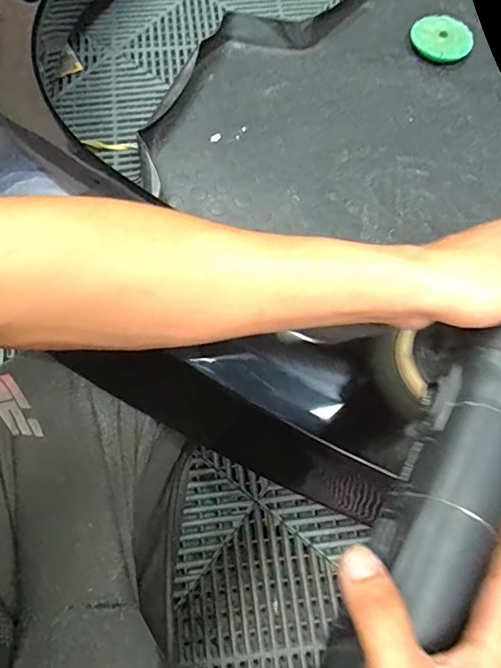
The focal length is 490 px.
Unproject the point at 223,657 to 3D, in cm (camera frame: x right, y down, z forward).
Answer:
(-2.6, 31.6, 47.8)

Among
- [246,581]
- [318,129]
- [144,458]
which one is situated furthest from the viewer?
[318,129]

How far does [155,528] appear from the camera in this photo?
1.523 feet

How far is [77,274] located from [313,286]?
124 mm

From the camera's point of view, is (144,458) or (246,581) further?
(246,581)

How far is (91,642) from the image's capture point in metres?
0.340

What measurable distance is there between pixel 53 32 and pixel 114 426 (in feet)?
2.065

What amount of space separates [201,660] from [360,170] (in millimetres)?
621

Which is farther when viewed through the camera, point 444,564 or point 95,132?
point 95,132

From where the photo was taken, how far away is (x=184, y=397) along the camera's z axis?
2.449 ft

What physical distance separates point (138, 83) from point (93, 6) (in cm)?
15.0

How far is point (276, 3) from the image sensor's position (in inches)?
32.51

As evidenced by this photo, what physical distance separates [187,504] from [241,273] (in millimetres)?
352

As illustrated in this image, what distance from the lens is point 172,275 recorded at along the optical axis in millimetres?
249

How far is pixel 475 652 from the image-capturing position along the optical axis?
0.720 feet

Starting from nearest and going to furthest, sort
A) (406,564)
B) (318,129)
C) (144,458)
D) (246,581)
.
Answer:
1. (406,564)
2. (144,458)
3. (246,581)
4. (318,129)

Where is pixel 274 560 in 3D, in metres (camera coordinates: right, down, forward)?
(0.026, 0.238, 0.516)

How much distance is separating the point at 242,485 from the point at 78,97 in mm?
623

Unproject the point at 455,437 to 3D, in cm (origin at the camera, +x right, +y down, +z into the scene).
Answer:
(11.7, 5.9, 28.0)

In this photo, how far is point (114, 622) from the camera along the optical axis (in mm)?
352

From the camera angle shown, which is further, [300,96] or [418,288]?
[300,96]

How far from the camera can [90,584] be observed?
0.360 metres

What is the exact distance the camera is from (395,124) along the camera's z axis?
28.44 inches
